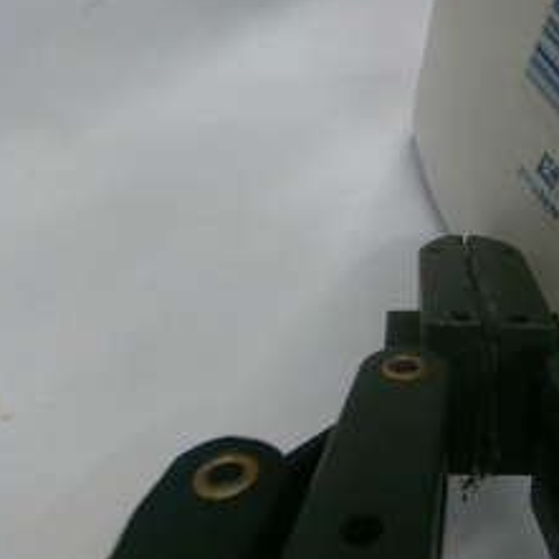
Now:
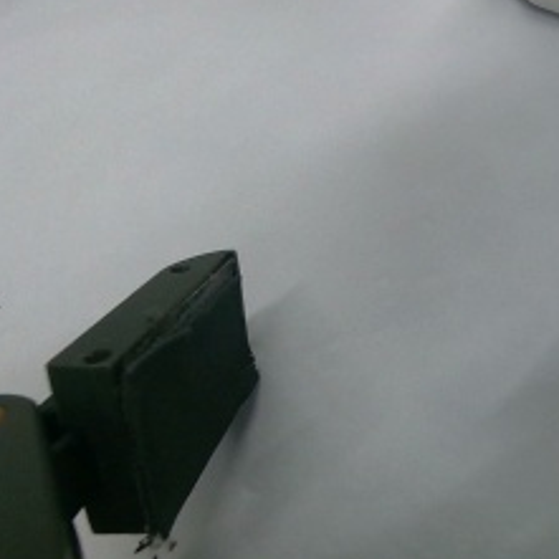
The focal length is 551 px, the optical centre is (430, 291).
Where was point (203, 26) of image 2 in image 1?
[301, 151]
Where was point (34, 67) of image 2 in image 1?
[116, 209]
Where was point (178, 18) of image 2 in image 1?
[270, 142]
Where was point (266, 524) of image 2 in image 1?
out of view
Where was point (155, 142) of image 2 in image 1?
[281, 298]
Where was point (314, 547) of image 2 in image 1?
out of view
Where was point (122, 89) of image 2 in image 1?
[228, 233]
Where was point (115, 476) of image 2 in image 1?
on the gripper
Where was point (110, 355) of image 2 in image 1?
on the gripper
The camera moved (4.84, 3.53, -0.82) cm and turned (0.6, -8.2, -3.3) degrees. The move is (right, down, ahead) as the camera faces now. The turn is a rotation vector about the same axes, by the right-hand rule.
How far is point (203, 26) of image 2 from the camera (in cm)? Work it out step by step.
In image 1: (301, 151)
Lens distortion: small
Corrected for the turn = (301, 151) rotated by (-0.6, 8.2, 3.3) degrees = (390, 155)
Shift in x = 390 - 203 = 187 px
Pixels from centre = 390 - 430 = -40 px
Depth = (focal length · move right - pixels from centre · move ahead) / shift = (551 · 4.84 - (-40) · (-0.82)) / 187 = (2666.84 - 32.8) / 187 = 2634.04 / 187 = 14.1 cm
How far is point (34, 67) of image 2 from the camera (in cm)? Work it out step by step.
In image 1: (116, 209)
Lens distortion: small
Corrected for the turn = (116, 209) rotated by (-0.6, 8.2, 3.3) degrees = (218, 206)
Shift in x = 218 - 34 = 184 px
Pixels from centre = 218 - 430 = -212 px
Depth = (focal length · move right - pixels from centre · move ahead) / shift = (551 · 4.84 - (-212) · (-0.82)) / 184 = (2666.84 - 173.84) / 184 = 2493 / 184 = 13.5 cm
